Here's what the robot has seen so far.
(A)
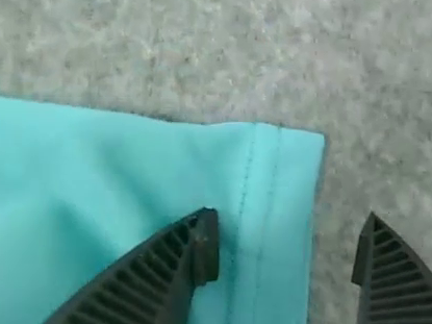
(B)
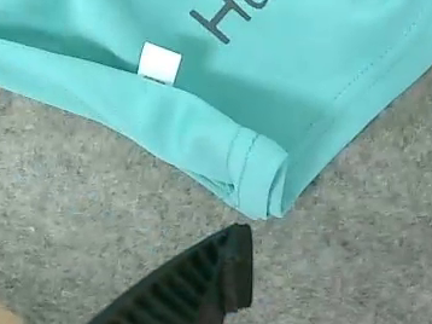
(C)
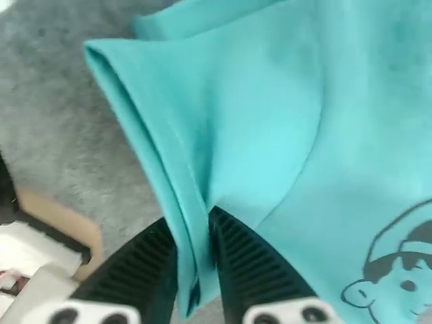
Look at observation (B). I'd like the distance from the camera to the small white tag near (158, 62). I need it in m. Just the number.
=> 0.203
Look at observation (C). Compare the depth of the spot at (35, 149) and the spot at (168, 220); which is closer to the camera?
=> spot at (168, 220)
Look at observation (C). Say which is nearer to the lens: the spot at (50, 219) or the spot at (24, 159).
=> spot at (24, 159)
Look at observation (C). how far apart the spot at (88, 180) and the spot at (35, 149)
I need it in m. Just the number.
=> 0.037
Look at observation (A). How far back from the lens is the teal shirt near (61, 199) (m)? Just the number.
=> 0.113
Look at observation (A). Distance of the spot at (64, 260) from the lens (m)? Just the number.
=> 0.112
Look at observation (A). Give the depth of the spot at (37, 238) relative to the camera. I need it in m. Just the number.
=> 0.111
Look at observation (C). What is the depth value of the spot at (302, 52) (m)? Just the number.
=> 0.135
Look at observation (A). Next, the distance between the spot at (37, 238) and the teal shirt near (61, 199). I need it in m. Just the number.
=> 0.010
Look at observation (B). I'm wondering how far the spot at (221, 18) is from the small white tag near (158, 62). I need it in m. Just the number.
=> 0.029
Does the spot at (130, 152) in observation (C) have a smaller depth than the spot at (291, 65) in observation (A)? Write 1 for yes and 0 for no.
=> 0
